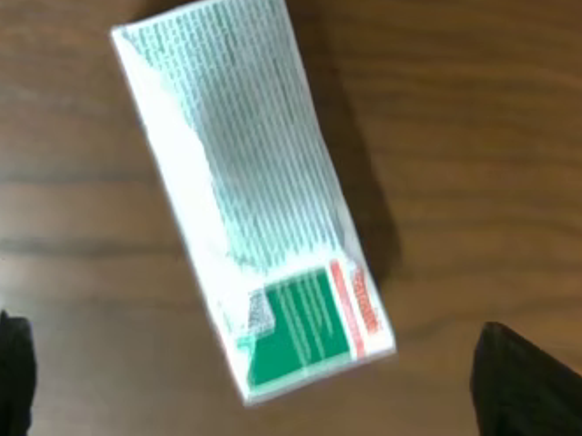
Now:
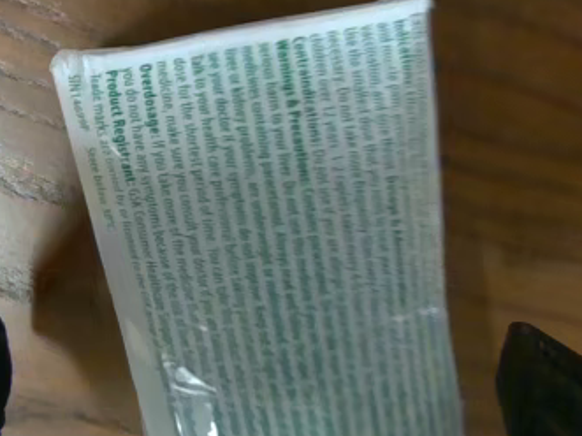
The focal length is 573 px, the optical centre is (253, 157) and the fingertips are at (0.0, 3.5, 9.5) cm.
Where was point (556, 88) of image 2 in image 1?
[373, 20]
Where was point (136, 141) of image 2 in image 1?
[156, 57]
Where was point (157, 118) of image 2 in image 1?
[163, 46]
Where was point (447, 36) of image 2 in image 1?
out of view
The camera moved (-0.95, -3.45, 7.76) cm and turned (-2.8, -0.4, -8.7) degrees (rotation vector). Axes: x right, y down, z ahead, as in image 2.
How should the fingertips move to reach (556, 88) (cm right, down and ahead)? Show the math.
Same point in image 1: (373, 20)
Lens distortion: small
With the camera's turn undone = (373, 20) rotated by (2.8, 0.4, 8.7) degrees = (400, 10)
Shift in x = 400 - 556 = -156 px
Pixels from centre = 400 - 253 = 147 px
Depth = (focal length × move right - pixels from centre × move ahead) / shift = (573 × (-0.95) - 147 × 7.76) / (-156) = (-544.35 - 1140.72) / (-156) = -1685.07 / (-156) = 10.8 cm
Right of the camera = (x - centre x) × depth / focal length = (556 - 253) × 10.8 / 573 = 5.7 cm
Down from the camera = (y - centre y) × depth / focal length = (88 - 157) × 10.8 / 573 = -1.3 cm
From the fingertips = (right, down, depth) - fingertips = (5.7, -1.3, 10.8) - (0.0, 3.5, 9.5) = (5.7, -4.8, 1.3) cm
Is that point where the fingertips would close? no
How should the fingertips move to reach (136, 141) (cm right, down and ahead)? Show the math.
Same point in image 1: (156, 57)
Lens distortion: small
With the camera's turn undone = (156, 57) rotated by (2.8, 0.4, 8.7) degrees = (178, 15)
Shift in y = 15 - 141 = -126 px
Pixels from centre = 15 - 157 = -142 px
Depth = (focal length × move down - pixels from centre × move ahead) / shift = (573 × (-3.45) - (-142) × 7.76) / (-126) = (-1976.85 - (-1101.92)) / (-126) = -874.93 / (-126) = 6.9 cm
Right of the camera = (x - centre x) × depth / focal length = (136 - 253) × 6.9 / 573 = -1.4 cm
Down from the camera = (y - centre y) × depth / focal length = (141 - 157) × 6.9 / 573 = -0.2 cm
From the fingertips = (right, down, depth) - fingertips = (-1.4, -0.2, 6.9) - (0.0, 3.5, 9.5) = (-1.4, -3.7, -2.6) cm
Is that point where the fingertips would close? no
